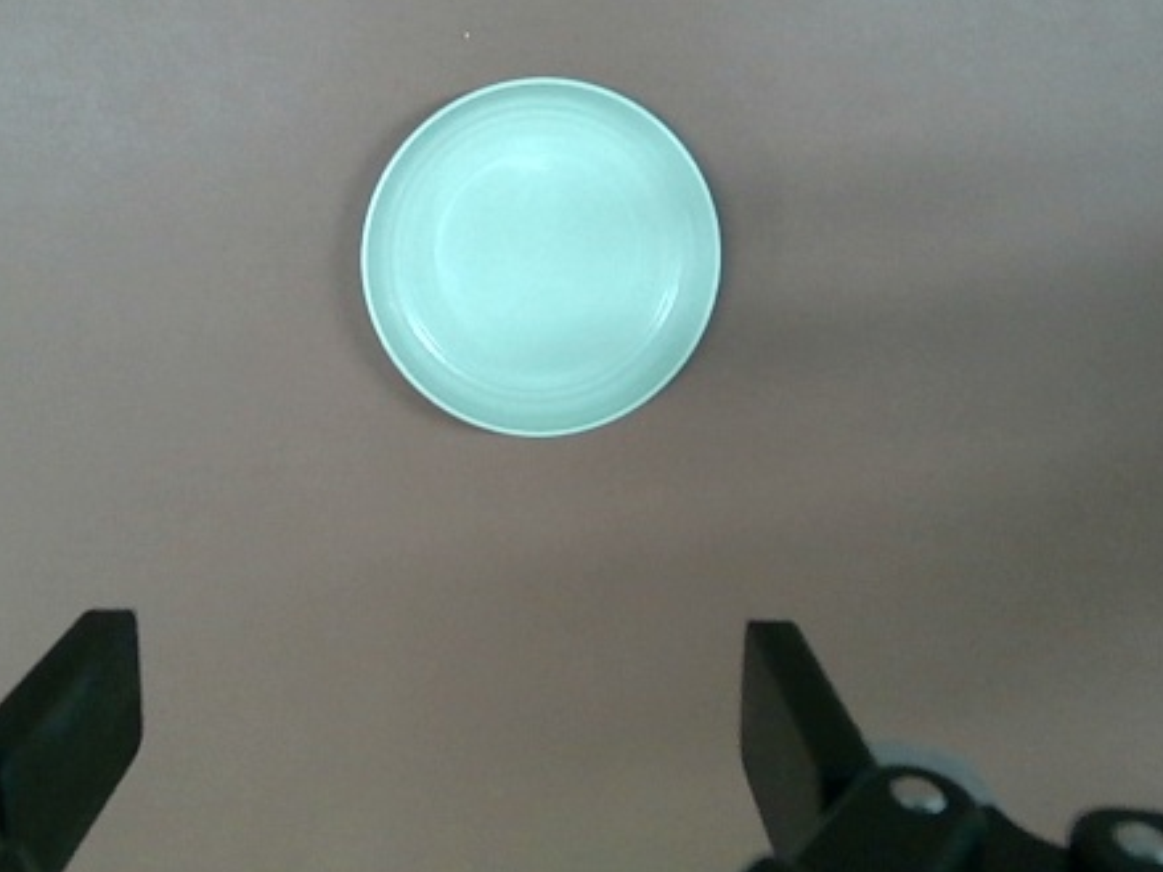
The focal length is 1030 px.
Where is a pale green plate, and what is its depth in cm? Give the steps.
Pixel: (541, 245)
Opposite edges: (541, 78), (541, 436)
Size in pixels = 436 − 78 = 358 px
True size ≈ 18.1 cm
Distance from the camera = focal length × true size / size in pixels = 1030 × 18.1 / 358 = 52.1 cm
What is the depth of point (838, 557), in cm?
55.5
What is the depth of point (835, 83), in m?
0.517
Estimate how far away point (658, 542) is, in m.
0.555
